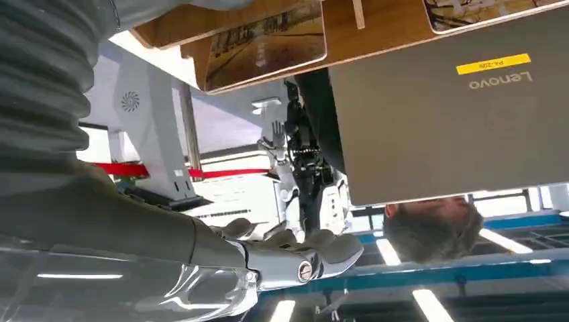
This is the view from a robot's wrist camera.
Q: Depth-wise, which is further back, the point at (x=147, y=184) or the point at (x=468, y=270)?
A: The point at (x=468, y=270).
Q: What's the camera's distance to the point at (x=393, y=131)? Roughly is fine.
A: 316 millimeters.
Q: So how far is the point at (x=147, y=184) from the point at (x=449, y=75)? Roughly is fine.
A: 1250 millimeters.
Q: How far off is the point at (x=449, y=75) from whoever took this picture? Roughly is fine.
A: 322 millimeters.
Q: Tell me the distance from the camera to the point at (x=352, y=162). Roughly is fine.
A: 315 millimeters.
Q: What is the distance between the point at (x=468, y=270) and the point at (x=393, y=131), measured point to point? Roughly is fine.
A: 3900 millimeters.
